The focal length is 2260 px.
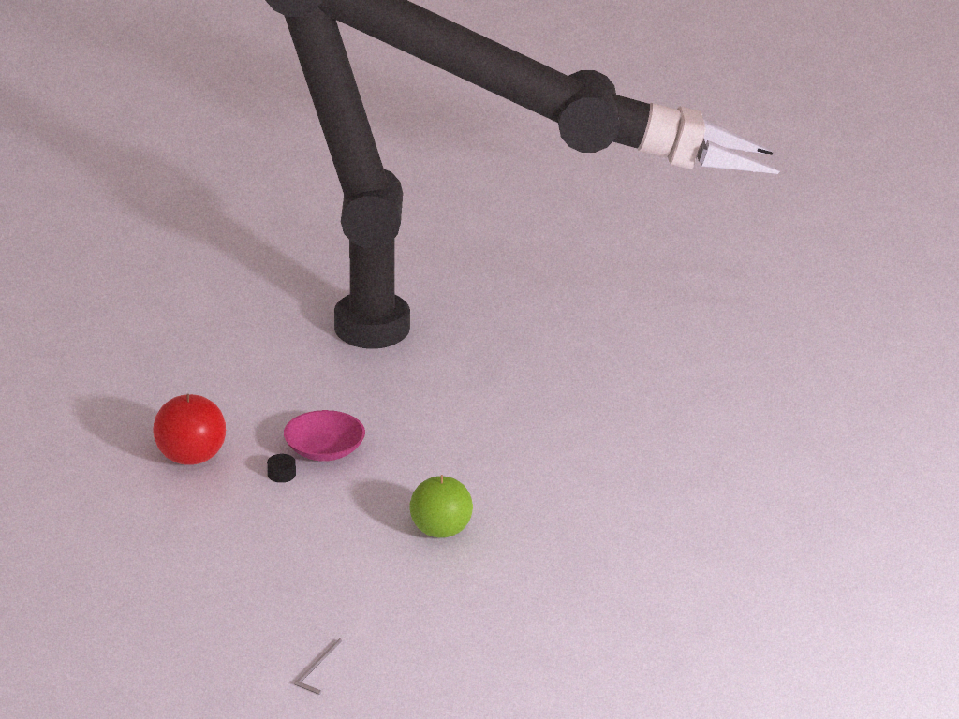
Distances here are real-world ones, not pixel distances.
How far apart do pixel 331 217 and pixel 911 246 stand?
2.657ft

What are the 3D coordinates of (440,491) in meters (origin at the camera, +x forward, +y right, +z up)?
(2.491, -0.043, -0.145)

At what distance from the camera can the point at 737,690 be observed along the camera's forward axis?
2.311 metres

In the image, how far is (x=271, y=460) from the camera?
2.614m

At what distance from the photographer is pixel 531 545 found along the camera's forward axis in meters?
2.516

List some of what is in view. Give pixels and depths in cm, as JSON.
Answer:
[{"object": "hex key", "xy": [314, 667], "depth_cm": 232.1}, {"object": "cap", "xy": [281, 468], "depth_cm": 260.0}]

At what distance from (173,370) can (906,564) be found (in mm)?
933

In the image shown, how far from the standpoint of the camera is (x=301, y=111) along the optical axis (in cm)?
345.5

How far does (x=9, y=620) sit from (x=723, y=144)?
3.446ft

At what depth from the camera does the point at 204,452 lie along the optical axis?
2.602 metres

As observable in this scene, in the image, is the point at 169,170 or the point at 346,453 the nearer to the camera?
the point at 346,453

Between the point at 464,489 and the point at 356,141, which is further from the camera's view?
the point at 356,141

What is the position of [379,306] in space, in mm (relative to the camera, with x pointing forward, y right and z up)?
(2855, -126, 67)

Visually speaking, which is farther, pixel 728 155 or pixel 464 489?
pixel 728 155

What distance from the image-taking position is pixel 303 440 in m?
2.675

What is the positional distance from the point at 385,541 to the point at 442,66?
0.583m

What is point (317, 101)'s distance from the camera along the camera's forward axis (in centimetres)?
271.3

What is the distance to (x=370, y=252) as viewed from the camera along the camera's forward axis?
2812mm
